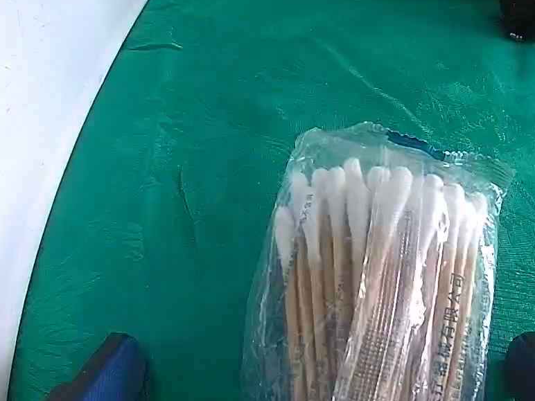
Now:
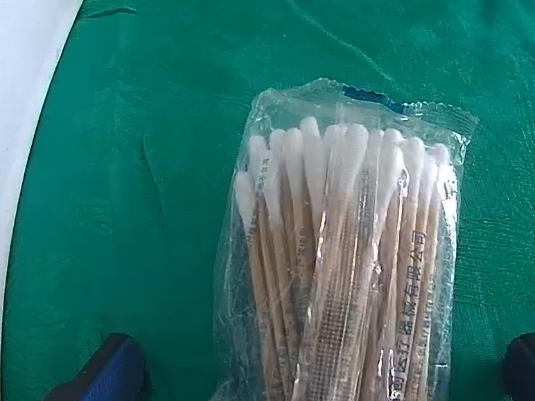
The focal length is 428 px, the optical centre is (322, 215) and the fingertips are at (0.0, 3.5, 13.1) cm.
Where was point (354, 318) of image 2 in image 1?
[392, 354]
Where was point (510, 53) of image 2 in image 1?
out of view
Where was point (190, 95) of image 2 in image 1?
[231, 132]
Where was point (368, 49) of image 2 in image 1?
[407, 101]
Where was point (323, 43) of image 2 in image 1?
[364, 93]
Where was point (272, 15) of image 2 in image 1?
[315, 63]
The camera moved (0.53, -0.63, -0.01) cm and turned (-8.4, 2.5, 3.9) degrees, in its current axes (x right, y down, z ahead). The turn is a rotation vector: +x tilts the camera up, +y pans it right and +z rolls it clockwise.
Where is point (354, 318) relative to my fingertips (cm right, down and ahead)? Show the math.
In image 1: (392, 354)
Lens distortion: too large to triangulate
Estimated depth ≈ 8.9 cm
Right of the camera = (x − centre x) × depth / focal length = (354 − 322) × 8.9 / 428 = 0.7 cm
Down from the camera = (y − centre y) × depth / focal length = (318 − 215) × 8.9 / 428 = 2.1 cm
From the fingertips = (right, down, depth) − fingertips = (0.7, 2.1, 8.9) − (0.0, 3.5, 13.1) = (0.7, -1.4, -4.2) cm
Between the fingers? no
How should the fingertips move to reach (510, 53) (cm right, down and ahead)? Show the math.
In image 1: out of view, so can't triangulate
Estimated depth ≈ 16.4 cm
Right of the camera ≈ 8.2 cm
Down from the camera ≈ -7.0 cm
From the fingertips = (right, down, depth) − fingertips = (8.2, -7.0, 16.4) − (0.0, 3.5, 13.1) = (8.2, -10.5, 3.3) cm
Between the fingers? no
